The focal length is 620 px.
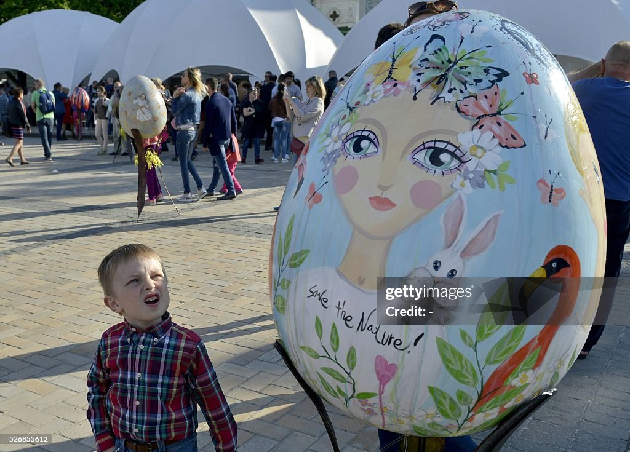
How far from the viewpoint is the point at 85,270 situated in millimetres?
6180

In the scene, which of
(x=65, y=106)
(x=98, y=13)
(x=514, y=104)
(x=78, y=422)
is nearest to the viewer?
(x=514, y=104)

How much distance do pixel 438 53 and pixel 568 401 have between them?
2.56m

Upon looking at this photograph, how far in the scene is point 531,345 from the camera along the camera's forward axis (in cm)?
157

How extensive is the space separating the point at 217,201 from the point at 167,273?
12.9 ft

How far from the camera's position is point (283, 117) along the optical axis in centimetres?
1423

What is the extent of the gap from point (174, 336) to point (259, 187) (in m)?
9.08

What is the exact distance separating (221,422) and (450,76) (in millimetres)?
1356

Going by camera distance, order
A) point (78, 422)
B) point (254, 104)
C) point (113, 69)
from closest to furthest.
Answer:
point (78, 422)
point (254, 104)
point (113, 69)

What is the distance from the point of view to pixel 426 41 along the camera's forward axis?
1.76 meters

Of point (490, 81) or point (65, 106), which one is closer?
point (490, 81)

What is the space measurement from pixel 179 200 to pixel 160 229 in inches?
80.5

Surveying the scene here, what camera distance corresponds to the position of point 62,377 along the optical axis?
3.89 metres

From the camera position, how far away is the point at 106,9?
42.2m

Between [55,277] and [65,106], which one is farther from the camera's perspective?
[65,106]

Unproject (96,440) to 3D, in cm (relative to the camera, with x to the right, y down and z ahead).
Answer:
(-75, 74, 214)

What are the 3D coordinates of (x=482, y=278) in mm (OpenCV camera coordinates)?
(405, 126, 1501)

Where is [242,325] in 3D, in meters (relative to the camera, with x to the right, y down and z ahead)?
(-0.55, 0.75, 4.69)

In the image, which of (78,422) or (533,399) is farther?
(78,422)

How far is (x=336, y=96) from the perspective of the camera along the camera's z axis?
197cm

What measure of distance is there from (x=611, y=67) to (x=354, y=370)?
2947 mm

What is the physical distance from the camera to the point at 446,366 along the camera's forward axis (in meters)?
1.51

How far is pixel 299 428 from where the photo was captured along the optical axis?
3.26 m
